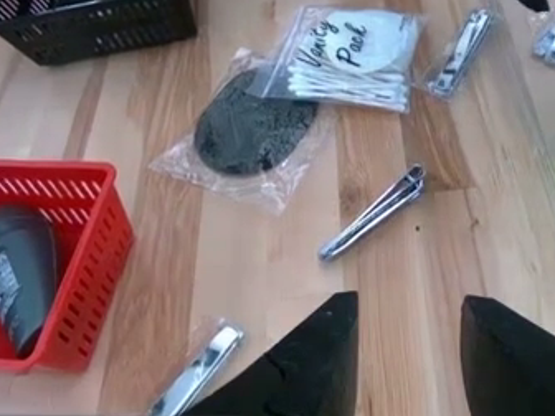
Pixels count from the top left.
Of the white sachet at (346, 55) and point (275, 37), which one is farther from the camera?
point (275, 37)

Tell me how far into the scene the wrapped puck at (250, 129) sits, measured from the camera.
36.5 cm

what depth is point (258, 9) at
44.7 cm

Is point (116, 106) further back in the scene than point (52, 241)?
yes

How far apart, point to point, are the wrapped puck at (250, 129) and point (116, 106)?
11.6 cm

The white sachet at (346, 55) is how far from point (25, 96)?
25.4 cm

